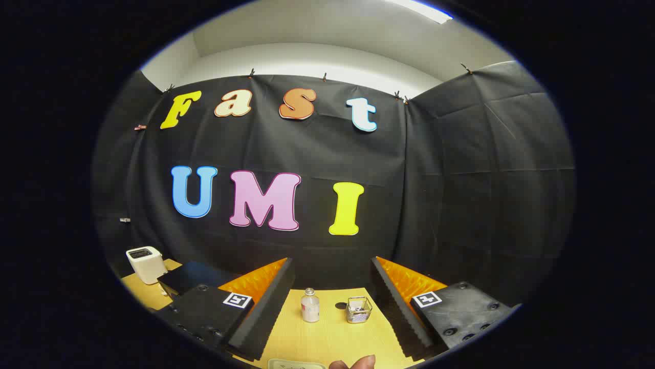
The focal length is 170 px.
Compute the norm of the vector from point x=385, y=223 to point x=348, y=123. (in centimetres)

about 65.4 cm

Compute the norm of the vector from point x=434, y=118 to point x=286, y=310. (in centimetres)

about 124.8 cm

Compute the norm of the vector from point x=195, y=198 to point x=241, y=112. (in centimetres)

about 60.6 cm

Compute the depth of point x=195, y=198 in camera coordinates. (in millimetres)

about 681 mm

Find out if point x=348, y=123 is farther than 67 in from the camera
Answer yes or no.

no

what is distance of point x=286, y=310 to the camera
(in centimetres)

about 48.4 cm

